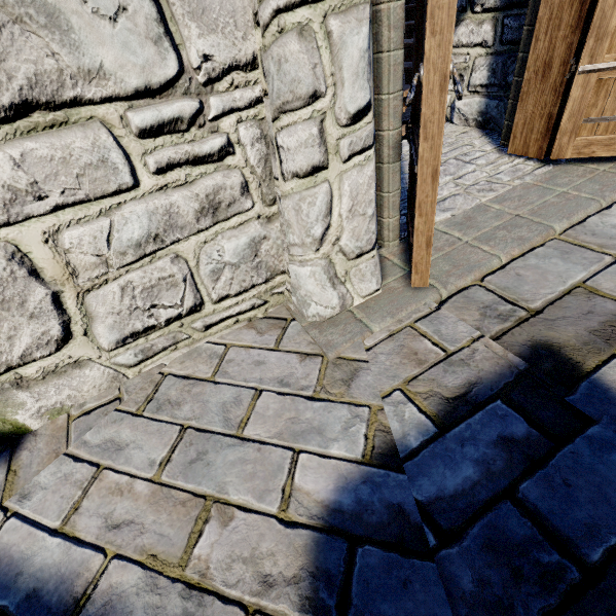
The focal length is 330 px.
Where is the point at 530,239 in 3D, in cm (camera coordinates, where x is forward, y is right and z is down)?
(229, 152, -47)

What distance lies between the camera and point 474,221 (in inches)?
101

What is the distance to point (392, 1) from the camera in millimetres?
1530

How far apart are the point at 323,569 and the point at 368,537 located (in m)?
0.19

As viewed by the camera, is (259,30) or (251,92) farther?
(251,92)

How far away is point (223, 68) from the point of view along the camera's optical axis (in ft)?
4.50

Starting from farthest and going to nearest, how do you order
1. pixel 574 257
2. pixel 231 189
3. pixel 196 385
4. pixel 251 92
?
pixel 574 257 → pixel 196 385 → pixel 231 189 → pixel 251 92

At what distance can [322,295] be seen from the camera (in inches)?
77.0

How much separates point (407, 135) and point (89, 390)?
242 cm

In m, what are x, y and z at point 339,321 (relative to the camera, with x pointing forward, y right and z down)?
(1.99, 0.19, 0.08)

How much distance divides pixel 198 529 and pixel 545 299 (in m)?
2.13

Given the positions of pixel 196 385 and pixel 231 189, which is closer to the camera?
pixel 231 189

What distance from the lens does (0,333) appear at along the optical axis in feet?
4.80

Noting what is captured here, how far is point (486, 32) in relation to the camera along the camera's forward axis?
3.59 meters

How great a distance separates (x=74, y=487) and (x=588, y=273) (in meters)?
3.00

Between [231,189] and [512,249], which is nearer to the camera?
[231,189]

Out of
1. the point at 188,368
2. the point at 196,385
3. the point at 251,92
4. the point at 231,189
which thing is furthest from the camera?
the point at 188,368

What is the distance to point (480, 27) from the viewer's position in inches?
143

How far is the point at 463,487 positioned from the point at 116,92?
200cm

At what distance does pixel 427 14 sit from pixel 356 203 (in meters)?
0.77

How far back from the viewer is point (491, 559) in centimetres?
109

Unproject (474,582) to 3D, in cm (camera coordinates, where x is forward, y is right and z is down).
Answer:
(106, 52, 87)

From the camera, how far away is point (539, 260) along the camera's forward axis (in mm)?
2154
